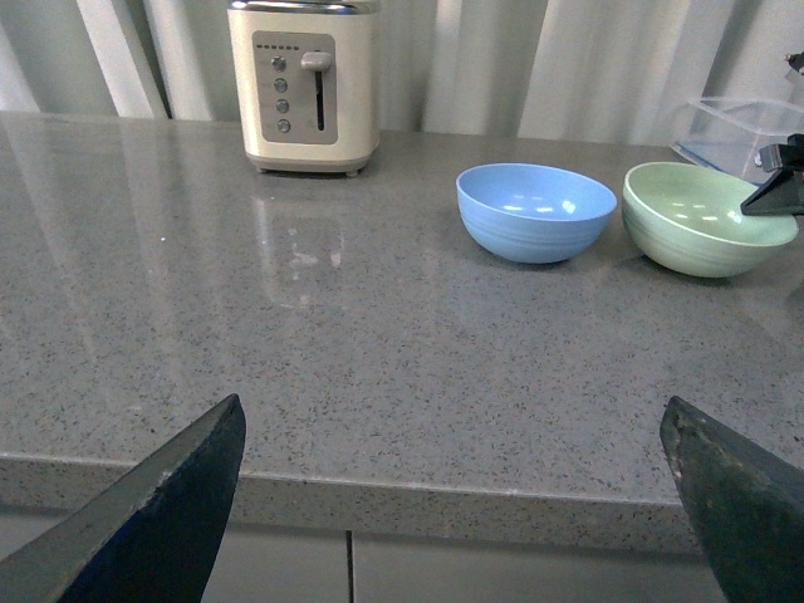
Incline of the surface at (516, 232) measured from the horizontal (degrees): 73°
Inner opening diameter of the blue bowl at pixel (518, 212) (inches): 4.9 in
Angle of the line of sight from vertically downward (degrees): 58°
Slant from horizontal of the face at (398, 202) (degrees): 0°
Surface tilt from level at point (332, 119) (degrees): 90°
